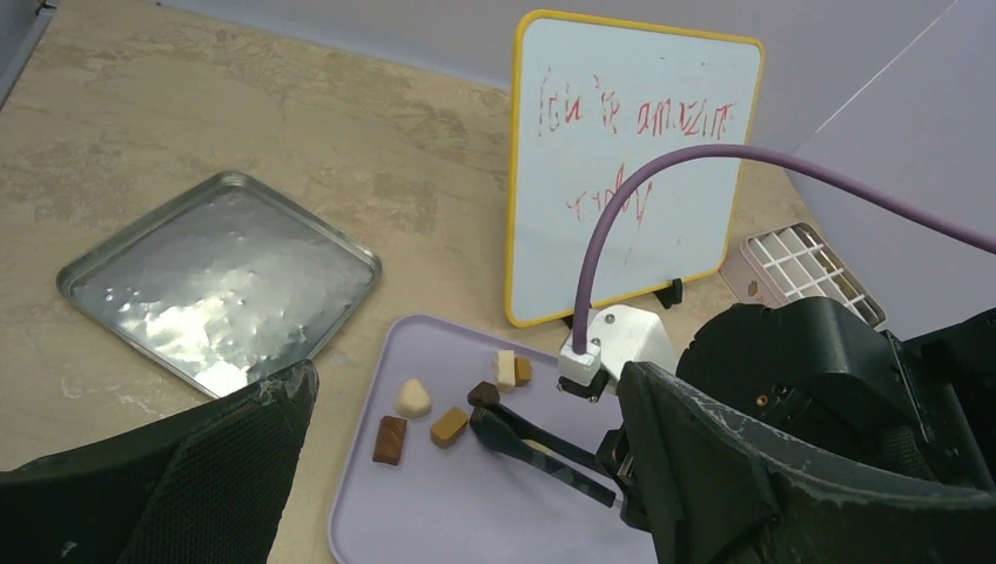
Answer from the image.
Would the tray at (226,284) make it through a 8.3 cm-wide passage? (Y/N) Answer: N
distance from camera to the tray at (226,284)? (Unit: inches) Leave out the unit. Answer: 16.8
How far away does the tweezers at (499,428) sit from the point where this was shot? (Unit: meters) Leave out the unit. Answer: 0.406
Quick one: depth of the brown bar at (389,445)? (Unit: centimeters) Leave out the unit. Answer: 39.3
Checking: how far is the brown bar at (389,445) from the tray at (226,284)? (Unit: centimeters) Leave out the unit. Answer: 19.7
